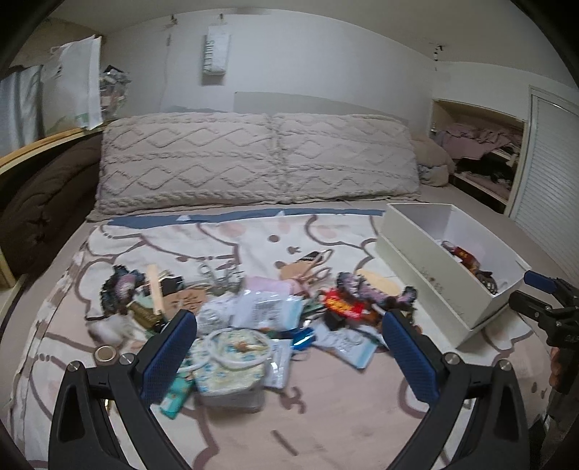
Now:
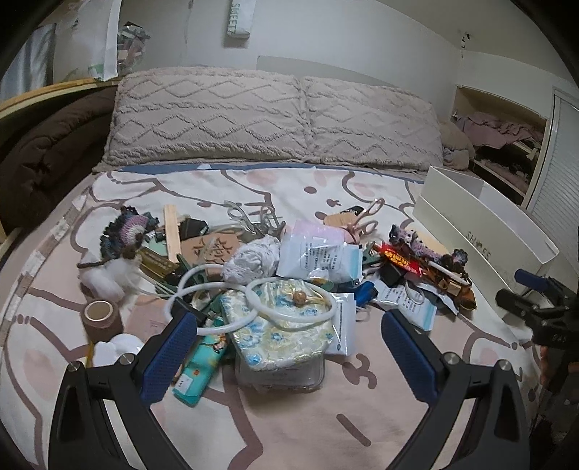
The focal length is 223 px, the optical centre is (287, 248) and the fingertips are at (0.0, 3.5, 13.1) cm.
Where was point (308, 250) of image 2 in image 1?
[256, 305]
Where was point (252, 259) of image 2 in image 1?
[210, 316]
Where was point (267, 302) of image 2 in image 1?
[220, 349]
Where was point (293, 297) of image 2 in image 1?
[237, 346]
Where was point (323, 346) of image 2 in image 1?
[252, 383]
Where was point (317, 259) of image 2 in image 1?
[264, 312]
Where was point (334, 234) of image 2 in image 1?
[283, 287]
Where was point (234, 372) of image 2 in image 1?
[199, 396]
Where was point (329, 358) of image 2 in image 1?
[268, 389]
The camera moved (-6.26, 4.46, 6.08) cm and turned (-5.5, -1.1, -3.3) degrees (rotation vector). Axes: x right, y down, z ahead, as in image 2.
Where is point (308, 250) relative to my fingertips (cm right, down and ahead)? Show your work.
In image 1: (256, 305)
Lens distortion: small
With the camera's turn undone = (256, 305) rotated by (5.5, 1.1, 3.3) degrees = (258, 281)
Shift in x = 258 - 308 = -50 px
Pixels from centre = 258 - 287 = -29 px
Depth = (focal length * move right - pixels from centre * move ahead) / shift = (223 * (-6.26) - (-29) * 6.08) / (-50) = (-1395.98 - (-176.32)) / (-50) = -1219.66 / (-50) = 24.4 cm
Right of the camera = (x - centre x) * depth / focal length = (308 - 287) * 24.4 / 223 = 2.3 cm
Down from the camera = (y - centre y) * depth / focal length = (250 - 248) * 24.4 / 223 = 0.2 cm
From the fingertips = (right, down, depth) - fingertips = (2.3, 0.2, 24.4) - (0.0, 3.5, 13.1) = (2.3, -3.3, 11.3) cm
Would closing now pinch that exact spot? no
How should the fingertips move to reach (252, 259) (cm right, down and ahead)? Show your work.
In image 1: (210, 316)
Lens distortion: too large to triangulate
Depth ≈ 21.1 cm
Right of the camera = (x - centre x) * depth / focal length = (252 - 287) * 21.1 / 223 = -3.3 cm
Down from the camera = (y - centre y) * depth / focal length = (259 - 248) * 21.1 / 223 = 1.0 cm
From the fingertips = (right, down, depth) - fingertips = (-3.3, 1.0, 21.1) - (0.0, 3.5, 13.1) = (-3.3, -2.5, 8.0) cm
Would closing now pinch that exact spot? no
